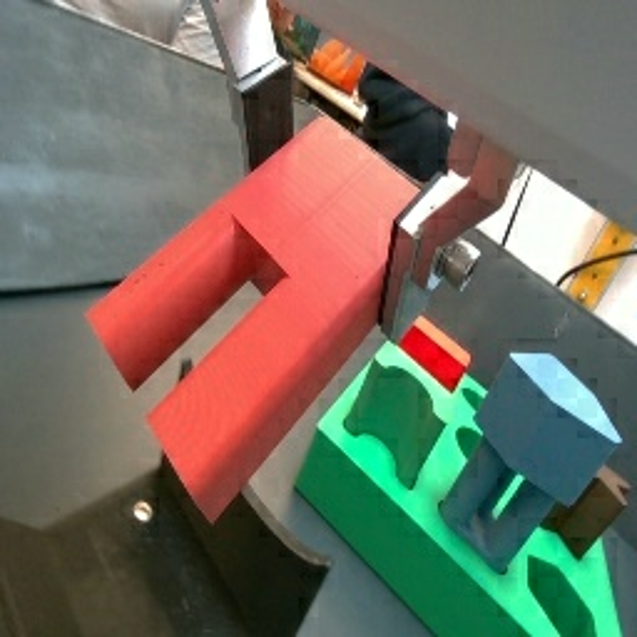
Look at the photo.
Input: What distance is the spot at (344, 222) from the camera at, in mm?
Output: Estimated at 128 mm.
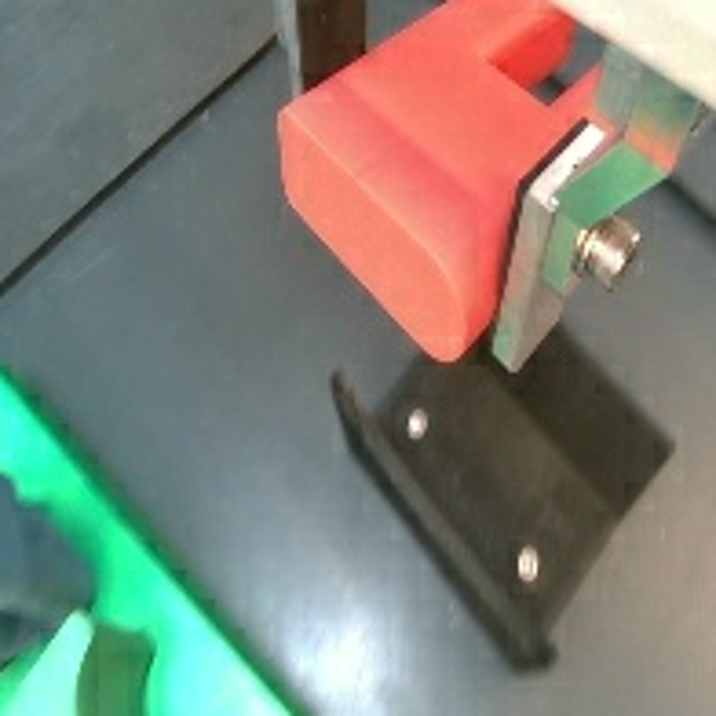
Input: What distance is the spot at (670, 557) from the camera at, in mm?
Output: Estimated at 281 mm.
